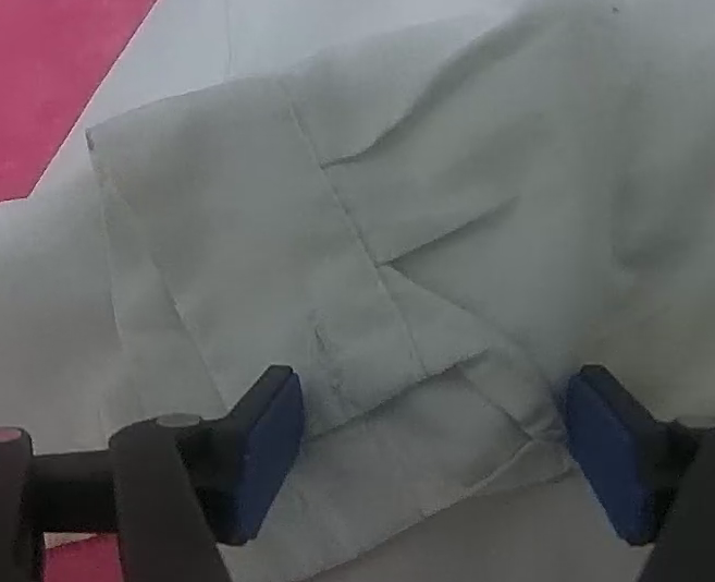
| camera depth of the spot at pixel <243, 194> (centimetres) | 15.1 |
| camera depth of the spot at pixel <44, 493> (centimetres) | 9.3 |
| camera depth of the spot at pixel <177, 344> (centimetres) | 15.6 |
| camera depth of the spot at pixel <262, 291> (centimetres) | 15.0 |
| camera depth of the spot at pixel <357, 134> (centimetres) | 14.6 |
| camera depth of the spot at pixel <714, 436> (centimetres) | 9.3 |
